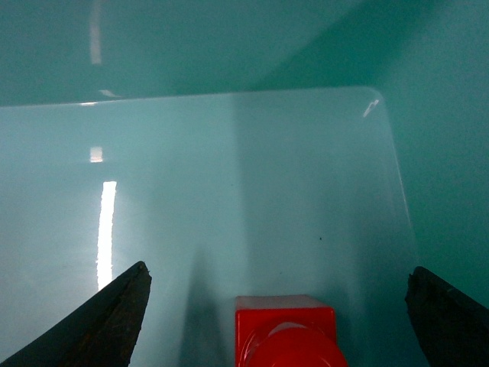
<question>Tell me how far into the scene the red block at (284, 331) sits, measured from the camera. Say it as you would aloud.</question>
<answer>Eight centimetres.</answer>
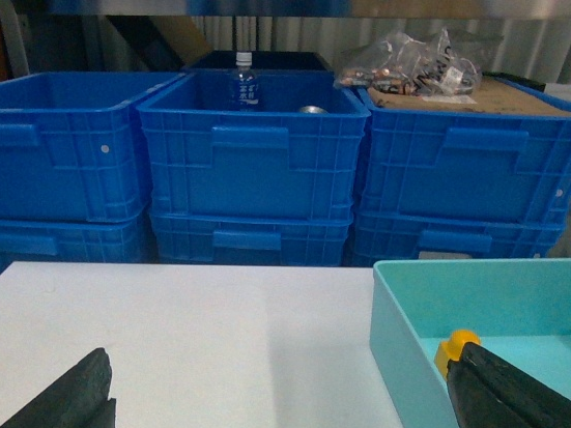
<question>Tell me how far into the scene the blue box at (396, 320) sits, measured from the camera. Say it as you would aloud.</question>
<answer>Thirty-seven centimetres.</answer>
